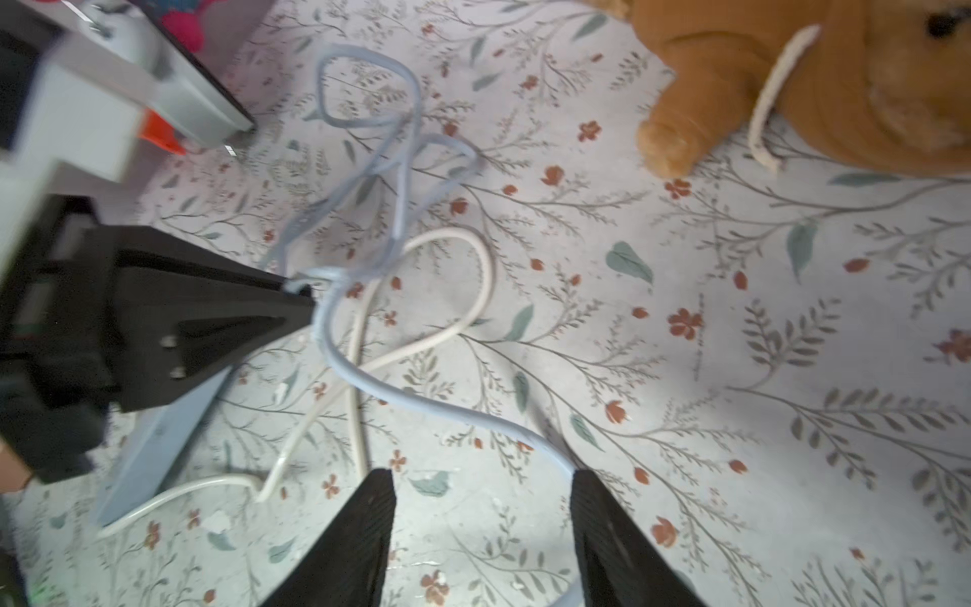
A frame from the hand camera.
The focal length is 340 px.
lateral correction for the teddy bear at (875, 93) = right
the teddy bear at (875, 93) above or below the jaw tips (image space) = above
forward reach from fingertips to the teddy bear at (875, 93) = 10 centimeters
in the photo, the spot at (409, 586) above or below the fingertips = below
